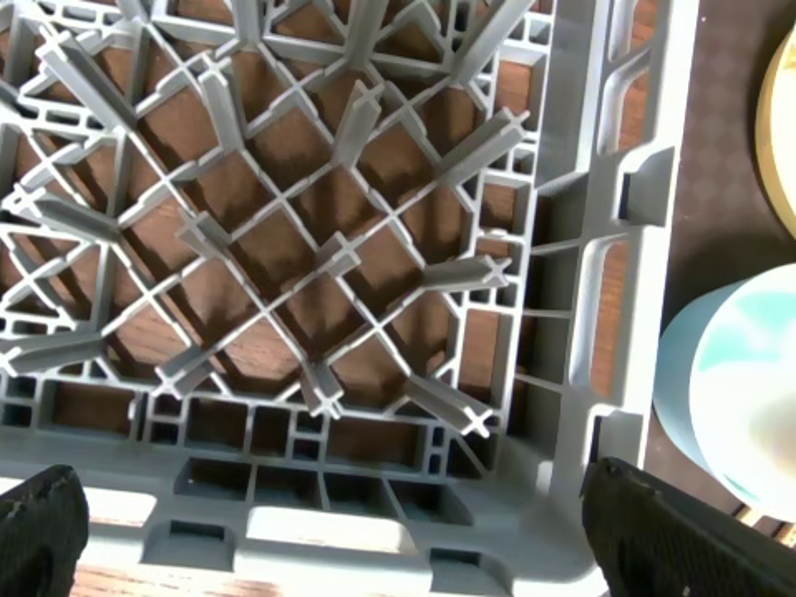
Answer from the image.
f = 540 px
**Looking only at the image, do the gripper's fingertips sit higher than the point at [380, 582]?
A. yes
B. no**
A.

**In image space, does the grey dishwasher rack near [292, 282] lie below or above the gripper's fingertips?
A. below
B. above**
B.

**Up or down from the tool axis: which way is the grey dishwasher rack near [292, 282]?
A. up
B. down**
B.

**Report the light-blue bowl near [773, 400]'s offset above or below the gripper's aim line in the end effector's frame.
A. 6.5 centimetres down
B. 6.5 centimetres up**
A.

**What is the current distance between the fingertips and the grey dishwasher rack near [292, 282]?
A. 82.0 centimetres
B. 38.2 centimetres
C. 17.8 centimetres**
C.

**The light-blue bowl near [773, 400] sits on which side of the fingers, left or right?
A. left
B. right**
B.

